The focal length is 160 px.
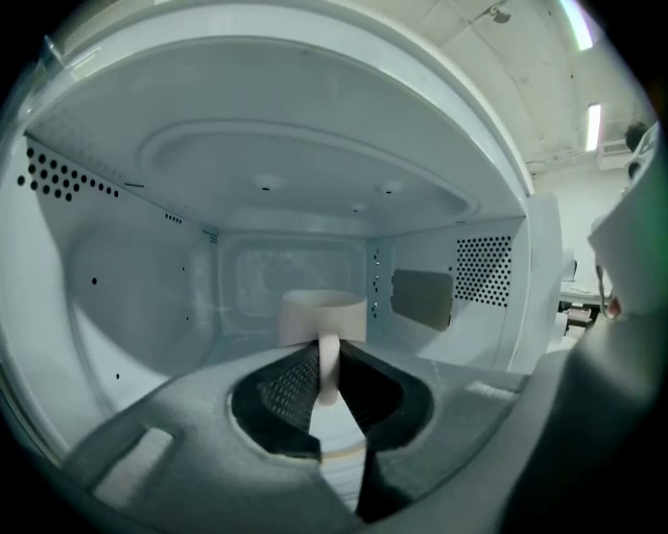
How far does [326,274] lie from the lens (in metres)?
0.336

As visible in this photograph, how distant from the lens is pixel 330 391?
9.6 cm

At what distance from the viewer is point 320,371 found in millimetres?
96

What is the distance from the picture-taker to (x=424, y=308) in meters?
0.199

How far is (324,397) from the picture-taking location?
3.77 inches

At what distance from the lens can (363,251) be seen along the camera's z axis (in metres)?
0.354

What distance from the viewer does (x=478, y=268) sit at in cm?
12.8

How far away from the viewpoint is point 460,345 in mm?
139

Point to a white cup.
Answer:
[324, 310]
